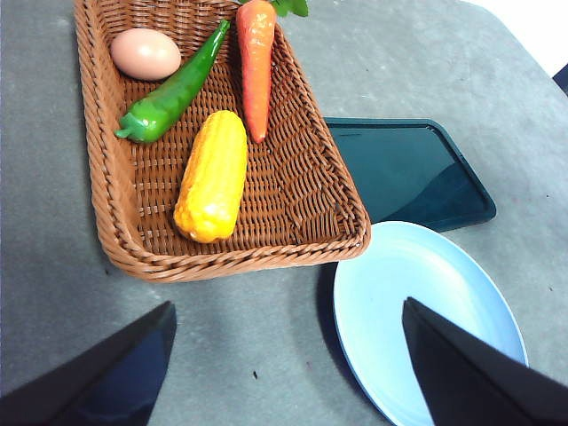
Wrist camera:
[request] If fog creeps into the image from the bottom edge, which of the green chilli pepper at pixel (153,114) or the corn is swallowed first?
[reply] The corn.
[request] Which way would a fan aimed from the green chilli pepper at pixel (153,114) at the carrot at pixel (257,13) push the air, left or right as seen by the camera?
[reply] Right.
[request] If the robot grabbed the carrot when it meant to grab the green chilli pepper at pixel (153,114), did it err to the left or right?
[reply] Right.
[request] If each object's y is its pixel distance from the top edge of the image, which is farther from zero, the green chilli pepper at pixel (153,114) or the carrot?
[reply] The green chilli pepper.
